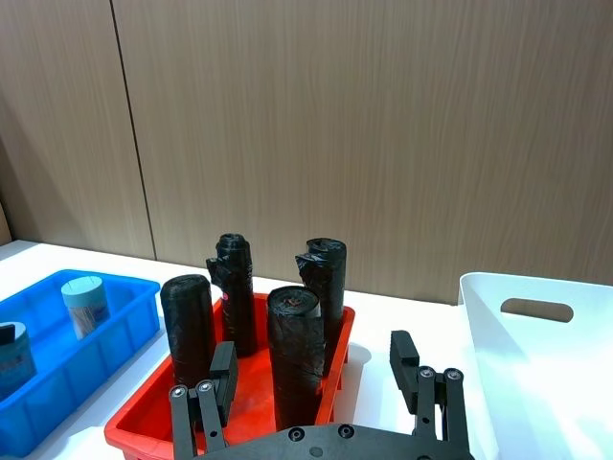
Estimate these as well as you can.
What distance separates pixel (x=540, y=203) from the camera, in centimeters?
Roughly 51.7 cm from the viewpoint.

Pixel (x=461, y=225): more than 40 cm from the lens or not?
yes

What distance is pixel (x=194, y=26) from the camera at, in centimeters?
The camera is 57.4 cm from pixel (x=194, y=26).

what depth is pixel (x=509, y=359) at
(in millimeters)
476 mm, roughly.

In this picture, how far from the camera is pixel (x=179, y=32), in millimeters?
584 mm from the camera.

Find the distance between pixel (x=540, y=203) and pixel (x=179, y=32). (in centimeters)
Straight line: 59.2 cm.

